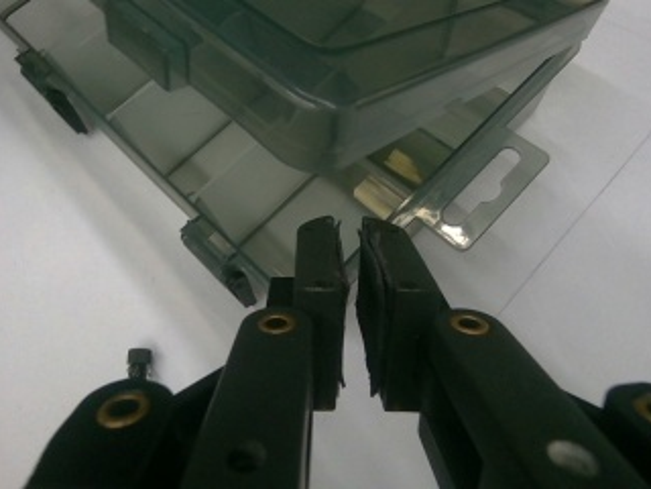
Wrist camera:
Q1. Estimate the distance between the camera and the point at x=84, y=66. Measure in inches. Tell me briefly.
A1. Around 7.0 in.

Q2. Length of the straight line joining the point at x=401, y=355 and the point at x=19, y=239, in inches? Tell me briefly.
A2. 7.0 in or so.

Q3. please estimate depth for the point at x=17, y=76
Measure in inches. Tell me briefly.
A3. Around 8.6 in.

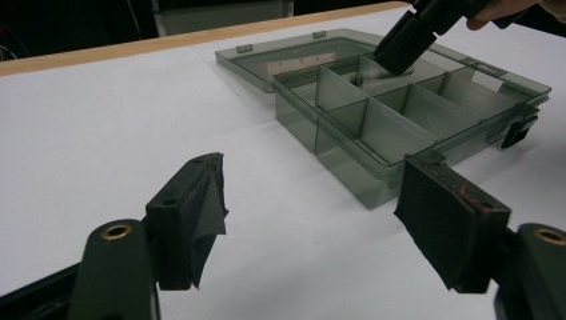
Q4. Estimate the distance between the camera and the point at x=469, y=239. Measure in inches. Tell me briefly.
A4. Around 2.9 in.

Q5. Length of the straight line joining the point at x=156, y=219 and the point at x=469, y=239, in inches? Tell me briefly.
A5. 3.1 in or so.

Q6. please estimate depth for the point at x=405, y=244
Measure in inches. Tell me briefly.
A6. Around 9.7 in.

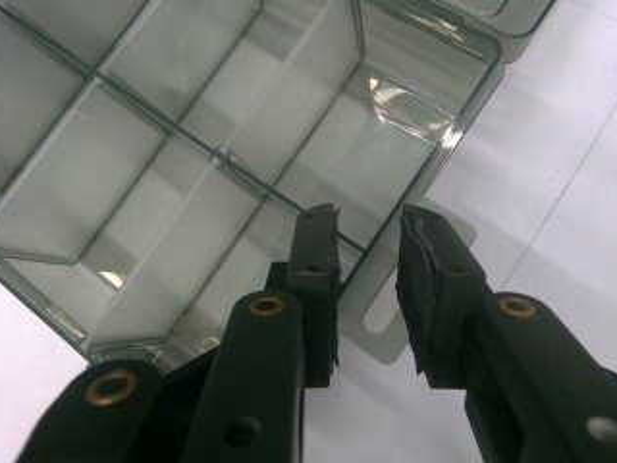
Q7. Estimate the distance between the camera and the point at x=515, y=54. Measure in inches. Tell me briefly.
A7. Around 5.6 in.

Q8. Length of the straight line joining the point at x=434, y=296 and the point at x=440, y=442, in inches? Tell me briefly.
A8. 3.1 in or so.

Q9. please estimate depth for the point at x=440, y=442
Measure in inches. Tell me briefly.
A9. Around 5.1 in.

